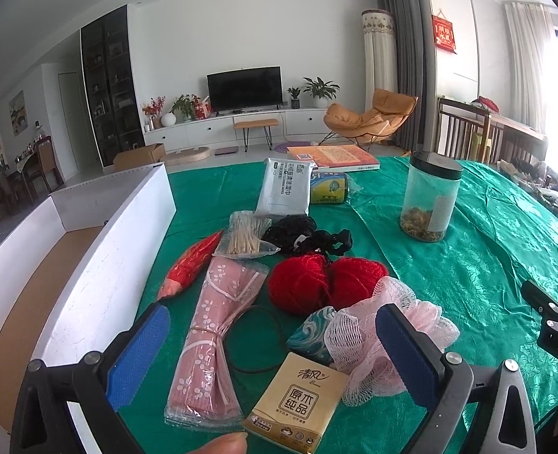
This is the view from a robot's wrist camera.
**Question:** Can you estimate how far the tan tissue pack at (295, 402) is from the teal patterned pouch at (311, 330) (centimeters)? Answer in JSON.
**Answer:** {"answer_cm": 6.4}

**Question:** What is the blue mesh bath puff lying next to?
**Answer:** The mesh puff is pale pink, not blue; it's beside a blue-and-white packet.

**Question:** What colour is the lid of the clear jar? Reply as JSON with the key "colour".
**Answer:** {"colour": "black"}

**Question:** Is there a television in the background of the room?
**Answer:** Yes, a television stands on the white cabinet at the back.

